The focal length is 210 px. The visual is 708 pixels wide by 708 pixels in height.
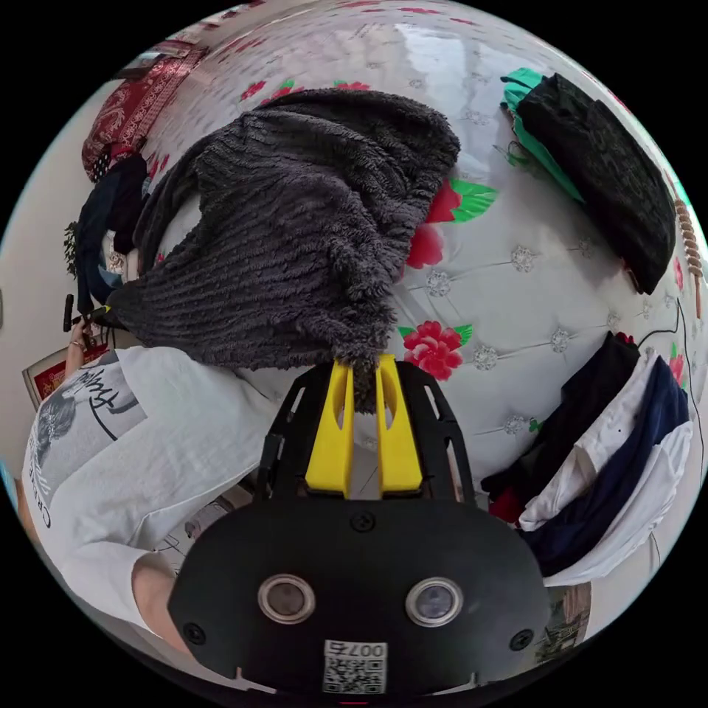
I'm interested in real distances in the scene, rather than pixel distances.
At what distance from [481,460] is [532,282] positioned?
291 mm

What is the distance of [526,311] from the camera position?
0.21 m

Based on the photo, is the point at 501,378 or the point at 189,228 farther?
the point at 189,228

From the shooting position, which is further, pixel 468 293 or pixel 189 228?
pixel 189 228

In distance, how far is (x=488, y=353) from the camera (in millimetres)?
248

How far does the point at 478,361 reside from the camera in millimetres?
257

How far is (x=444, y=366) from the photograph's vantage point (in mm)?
276

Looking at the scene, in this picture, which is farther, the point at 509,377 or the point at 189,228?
the point at 189,228

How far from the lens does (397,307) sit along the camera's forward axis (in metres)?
0.28

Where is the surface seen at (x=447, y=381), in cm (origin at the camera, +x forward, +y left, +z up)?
(27.9, -13.3, -3.0)

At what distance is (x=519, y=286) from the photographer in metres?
0.21

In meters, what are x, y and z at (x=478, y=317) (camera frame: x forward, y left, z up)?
(0.241, -0.163, 0.057)

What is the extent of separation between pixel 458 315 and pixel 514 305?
8.1cm

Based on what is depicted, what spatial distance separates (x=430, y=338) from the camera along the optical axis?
0.27m

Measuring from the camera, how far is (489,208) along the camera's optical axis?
0.628ft

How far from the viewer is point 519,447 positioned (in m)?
0.26

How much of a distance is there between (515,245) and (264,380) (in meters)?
0.49

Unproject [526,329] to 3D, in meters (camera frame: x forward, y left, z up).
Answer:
(0.221, -0.232, 0.042)

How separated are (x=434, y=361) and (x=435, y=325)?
0.164ft

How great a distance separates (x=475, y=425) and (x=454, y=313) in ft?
0.58

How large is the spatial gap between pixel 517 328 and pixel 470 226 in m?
0.15
